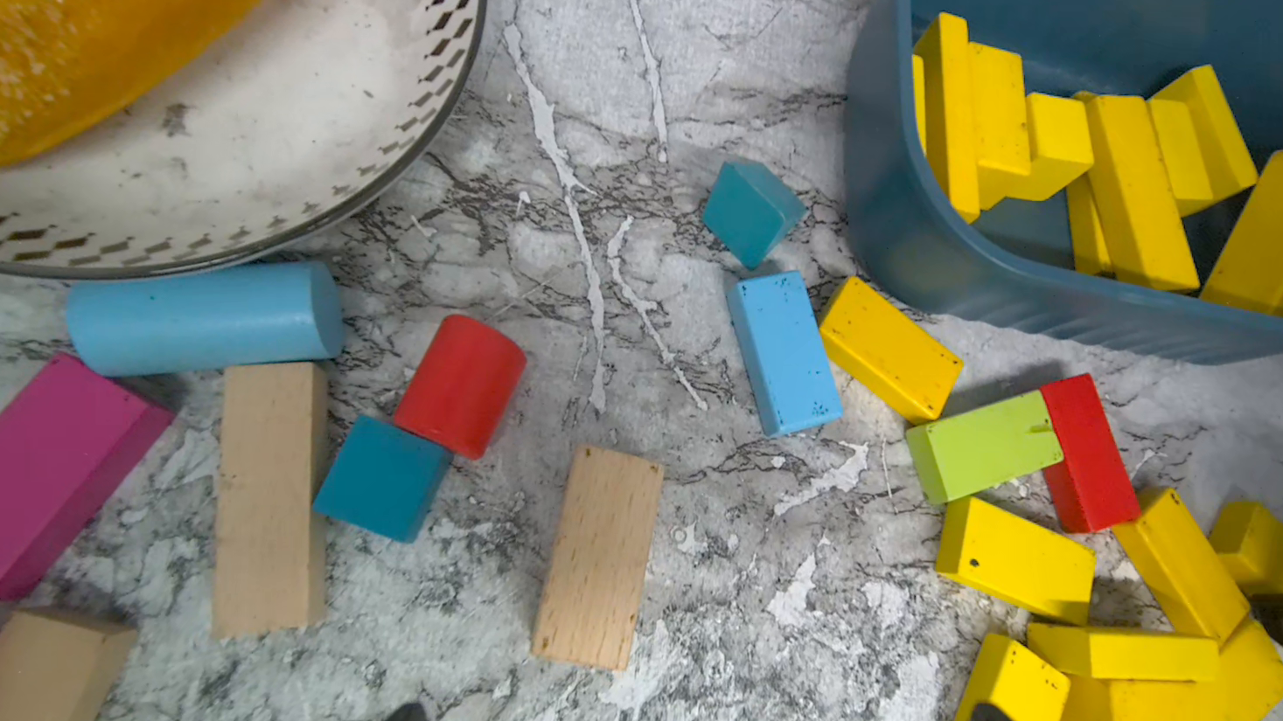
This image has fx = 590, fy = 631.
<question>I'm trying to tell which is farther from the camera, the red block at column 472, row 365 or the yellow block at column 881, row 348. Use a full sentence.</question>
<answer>When the red block at column 472, row 365 and the yellow block at column 881, row 348 are compared by camera distance, the farther is the yellow block.</answer>
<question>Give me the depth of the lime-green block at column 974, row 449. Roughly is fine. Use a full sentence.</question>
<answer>Looking through the camera, the lime-green block at column 974, row 449 is about 230 mm away.</answer>
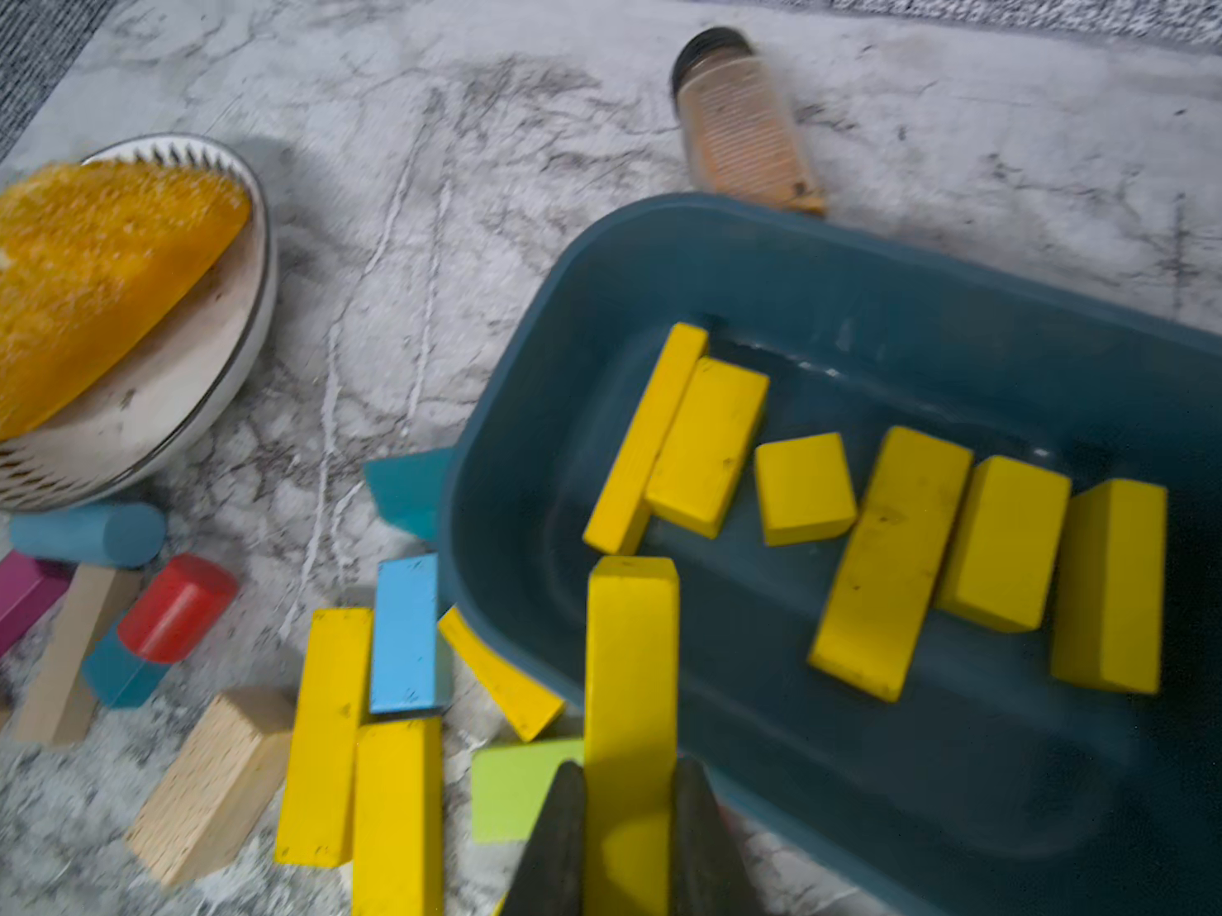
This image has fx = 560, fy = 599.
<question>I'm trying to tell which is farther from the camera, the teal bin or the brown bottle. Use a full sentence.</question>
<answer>When the teal bin and the brown bottle are compared by camera distance, the farther is the brown bottle.</answer>
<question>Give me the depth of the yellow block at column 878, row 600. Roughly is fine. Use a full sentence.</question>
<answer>Looking through the camera, the yellow block at column 878, row 600 is about 195 mm away.</answer>
